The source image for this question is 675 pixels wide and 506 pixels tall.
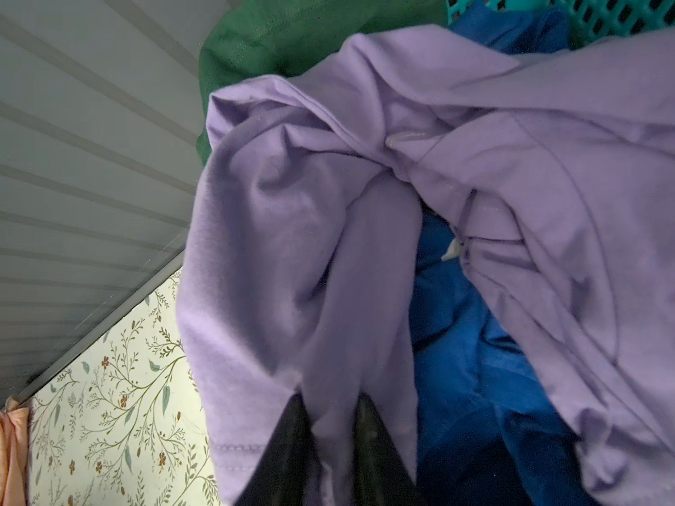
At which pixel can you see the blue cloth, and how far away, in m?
[466, 350], 0.135 m

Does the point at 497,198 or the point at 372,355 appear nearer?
the point at 372,355

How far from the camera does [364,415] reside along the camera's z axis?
0.081 m

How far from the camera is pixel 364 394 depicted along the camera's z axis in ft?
0.296

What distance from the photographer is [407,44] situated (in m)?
0.148

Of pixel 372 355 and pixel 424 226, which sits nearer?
pixel 372 355

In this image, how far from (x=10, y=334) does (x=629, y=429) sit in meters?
0.668

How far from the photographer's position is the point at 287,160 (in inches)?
5.17

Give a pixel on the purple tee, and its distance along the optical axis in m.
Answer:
(291, 245), 0.110 m

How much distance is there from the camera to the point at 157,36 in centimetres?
19.4

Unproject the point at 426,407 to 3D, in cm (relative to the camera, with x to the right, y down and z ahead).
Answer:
(4.4, 7.1, 14.1)

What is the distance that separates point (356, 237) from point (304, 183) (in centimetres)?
3.2

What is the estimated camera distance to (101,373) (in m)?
0.417

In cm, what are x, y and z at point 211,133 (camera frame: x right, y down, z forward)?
(-7.3, -6.6, 16.3)

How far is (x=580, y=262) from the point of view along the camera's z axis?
0.110m

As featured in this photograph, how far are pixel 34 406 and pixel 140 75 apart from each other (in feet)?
2.004

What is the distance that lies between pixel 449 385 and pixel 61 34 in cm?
29.9

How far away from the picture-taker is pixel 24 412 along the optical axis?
48.7cm

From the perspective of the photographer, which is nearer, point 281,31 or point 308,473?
point 308,473
